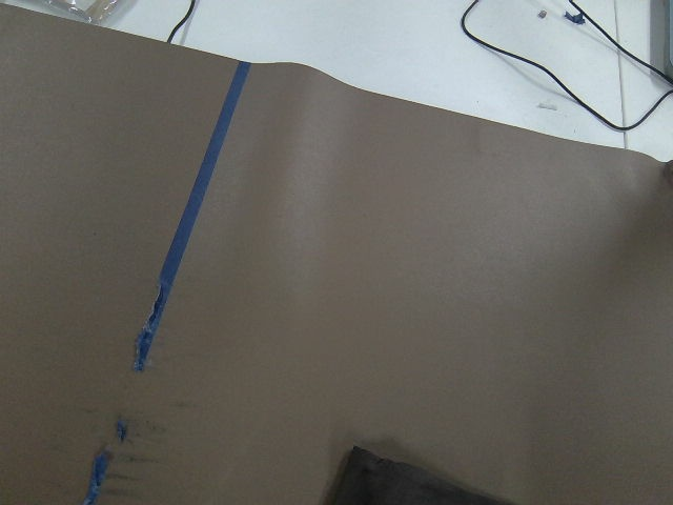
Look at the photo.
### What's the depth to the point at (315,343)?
32.0cm.

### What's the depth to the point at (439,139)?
39.7cm.

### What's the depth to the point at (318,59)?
53.8cm.

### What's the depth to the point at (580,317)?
35.2cm.

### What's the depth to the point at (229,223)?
34.5cm.

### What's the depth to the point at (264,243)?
34.2cm.

